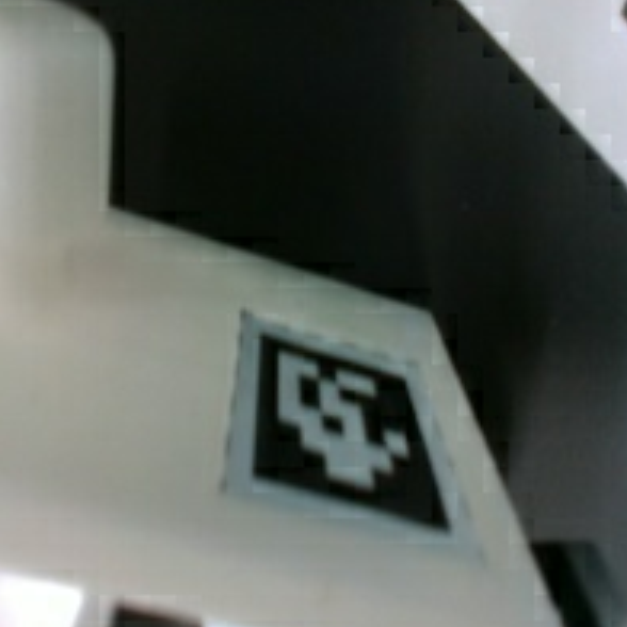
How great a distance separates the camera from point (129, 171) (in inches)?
3.25

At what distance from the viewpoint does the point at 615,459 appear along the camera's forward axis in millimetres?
99

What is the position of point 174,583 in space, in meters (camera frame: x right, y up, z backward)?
(-0.012, -0.013, -0.044)

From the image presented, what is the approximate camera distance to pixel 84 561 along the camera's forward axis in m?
0.043

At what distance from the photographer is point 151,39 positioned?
0.079 meters

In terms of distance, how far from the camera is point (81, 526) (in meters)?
0.043

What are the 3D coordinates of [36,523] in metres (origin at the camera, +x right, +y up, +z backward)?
(-0.023, -0.010, -0.042)

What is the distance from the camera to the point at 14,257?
2.19 inches

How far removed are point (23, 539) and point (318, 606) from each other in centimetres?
2.5

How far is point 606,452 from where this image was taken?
9.9cm

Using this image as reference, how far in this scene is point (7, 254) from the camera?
5.5 cm

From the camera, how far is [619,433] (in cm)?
9.8

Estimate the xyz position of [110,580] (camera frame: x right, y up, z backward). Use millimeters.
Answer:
(-17, -13, -43)
